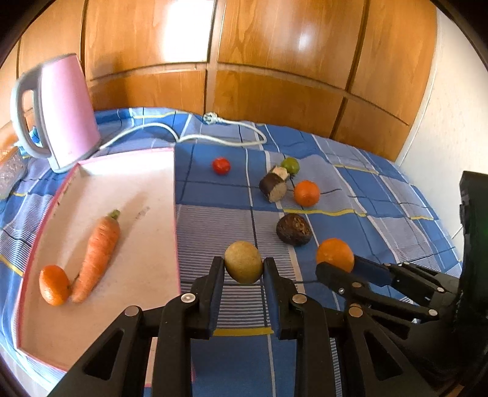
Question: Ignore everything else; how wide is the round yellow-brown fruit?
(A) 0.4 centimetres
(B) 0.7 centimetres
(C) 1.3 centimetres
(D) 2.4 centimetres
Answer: D

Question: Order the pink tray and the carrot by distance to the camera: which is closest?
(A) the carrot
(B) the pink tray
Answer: A

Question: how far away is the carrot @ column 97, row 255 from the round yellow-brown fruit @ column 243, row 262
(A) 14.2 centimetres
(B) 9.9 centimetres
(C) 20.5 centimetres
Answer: A

